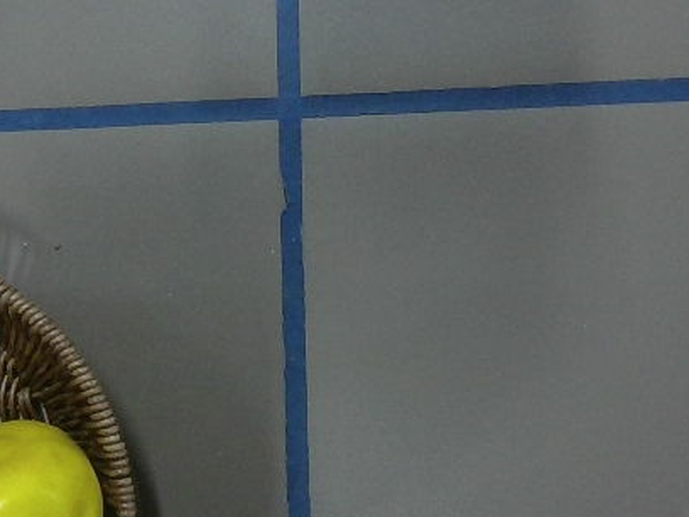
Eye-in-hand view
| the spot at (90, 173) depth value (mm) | 351 |
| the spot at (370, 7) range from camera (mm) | 344 |
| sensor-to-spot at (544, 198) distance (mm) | 345 |
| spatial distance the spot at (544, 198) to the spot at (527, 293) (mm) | 42 |
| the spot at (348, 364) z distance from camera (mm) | 352 |
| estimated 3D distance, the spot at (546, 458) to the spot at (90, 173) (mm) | 240 |
